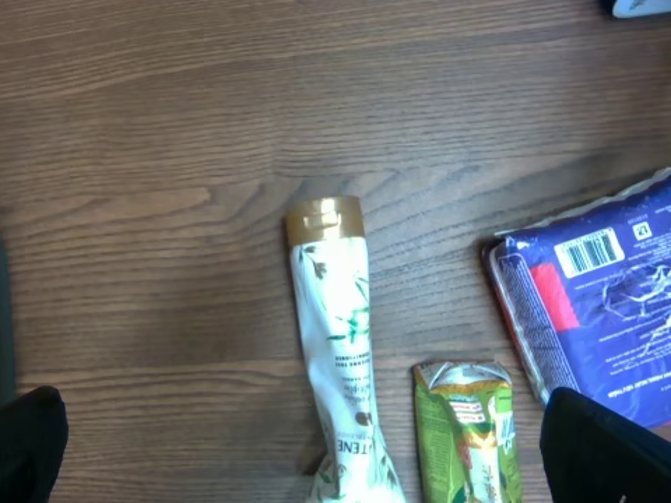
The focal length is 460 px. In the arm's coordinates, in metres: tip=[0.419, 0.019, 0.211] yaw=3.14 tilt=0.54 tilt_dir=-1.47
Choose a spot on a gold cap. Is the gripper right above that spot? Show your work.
Gold cap: pixel (323, 218)
Spot straight below the gripper: (312, 335)
Gap right in the image ≈ 0.007 m
Gap up in the image ≈ 0.069 m
Image right, in the arm's axes = (cos(yaw), sin(yaw)) = (cos(3.14), sin(3.14)) = (-1.000, 0.002)
Image up, in the arm's axes = (-sin(yaw), cos(yaw)) = (-0.002, -1.000)
Move = gap right × image right + gap up × image up = 0.007 × (-1.000, 0.002) + 0.069 × (-0.002, -1.000) = (-0.007, -0.069) m
Target = tip + move = (0.419, 0.019) + (-0.007, -0.069) = (0.412, -0.050) m
Distance to move = √((-0.007)² + (-0.069)²) = 0.069 m
Lined up (within 0.02 m)? 0.069 ≥ 0.02, so no
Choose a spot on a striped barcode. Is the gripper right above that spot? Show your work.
Striped barcode: pixel (590, 252)
Spot straight below the gripper: (312, 335)
Gap right in the image ≈ 0.153 m
Gap up in the image ≈ 0.048 m
Image right, in the arm's axes = (cos(yaw), sin(yaw)) = (cos(3.14), sin(3.14)) = (-1.000, 0.002)
Image up, in the arm's axes = (-sin(yaw), cos(yaw)) = (-0.002, -1.000)
Move = gap right × image right + gap up × image up = 0.153 × (-1.000, 0.002) + 0.048 × (-0.002, -1.000) = (-0.153, -0.048) m
Target = tip + move = (0.419, 0.019) + (-0.153, -0.048) = (0.266, -0.029) m
Distance to move = √((-0.153)² + (-0.048)²) = 0.160 m
Lined up (within 0.02 m)? 0.160 ≥ 0.02, so no
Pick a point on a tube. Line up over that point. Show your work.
Tube: pixel (357, 477)
Spot straight below the gripper: (312, 335)
Gap right in the image ≈ 0.026 m
Gap up in the image ≈ -0.076 m
Image right, in the arm's axes = (cos(yaw), sin(yaw)) = (cos(3.14), sin(3.14)) = (-1.000, 0.002)
Image up, in the arm's axes = (-sin(yaw), cos(yaw)) = (-0.002, -1.000)
Move = gap right × image right + gap up × image up = 0.026 × (-1.000, 0.002) + (-0.076) × (-0.002, -1.000) = (-0.026, 0.076) m
Target = tip + move = (0.419, 0.019) + (-0.026, 0.076) = (0.393, 0.095) m
Distance to move = √((-0.026)² + 0.076²) = 0.080 m
Lined up already (within 0.02 m)? 0.080 ≥ 0.02, so no
